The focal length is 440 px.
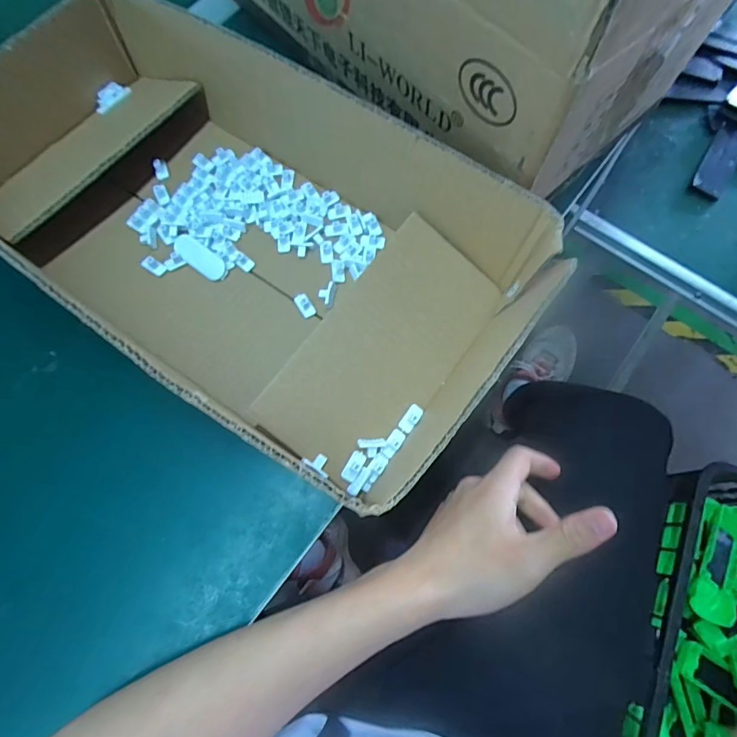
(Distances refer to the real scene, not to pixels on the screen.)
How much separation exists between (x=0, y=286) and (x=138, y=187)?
331 mm

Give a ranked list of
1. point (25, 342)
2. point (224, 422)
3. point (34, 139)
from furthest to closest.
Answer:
1. point (25, 342)
2. point (34, 139)
3. point (224, 422)

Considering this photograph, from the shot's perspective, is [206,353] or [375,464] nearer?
[375,464]

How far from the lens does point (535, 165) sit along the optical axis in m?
0.289

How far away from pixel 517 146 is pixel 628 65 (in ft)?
0.229

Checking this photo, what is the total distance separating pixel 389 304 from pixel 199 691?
0.851 feet

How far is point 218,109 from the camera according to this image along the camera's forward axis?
16.08 inches

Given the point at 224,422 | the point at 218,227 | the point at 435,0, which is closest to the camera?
the point at 224,422

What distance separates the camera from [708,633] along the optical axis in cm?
56.3

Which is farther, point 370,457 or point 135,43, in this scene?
point 135,43

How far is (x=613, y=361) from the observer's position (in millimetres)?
1085

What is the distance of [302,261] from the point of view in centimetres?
36.5

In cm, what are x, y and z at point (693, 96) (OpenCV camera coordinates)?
(34.2, -28.6, 46.3)

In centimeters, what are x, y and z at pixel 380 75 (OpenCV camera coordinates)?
(0.9, -23.2, 34.9)

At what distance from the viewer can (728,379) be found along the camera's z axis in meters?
1.161

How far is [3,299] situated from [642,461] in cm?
82.6

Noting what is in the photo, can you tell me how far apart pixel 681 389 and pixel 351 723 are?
1.157 meters

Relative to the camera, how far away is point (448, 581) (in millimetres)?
259

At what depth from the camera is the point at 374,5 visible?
30.4 cm

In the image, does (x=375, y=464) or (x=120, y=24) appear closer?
(x=375, y=464)

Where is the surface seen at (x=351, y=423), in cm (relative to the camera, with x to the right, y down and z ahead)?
(-1.2, 3.9, 30.7)

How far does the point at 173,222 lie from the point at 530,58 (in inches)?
11.44

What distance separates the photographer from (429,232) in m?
0.337
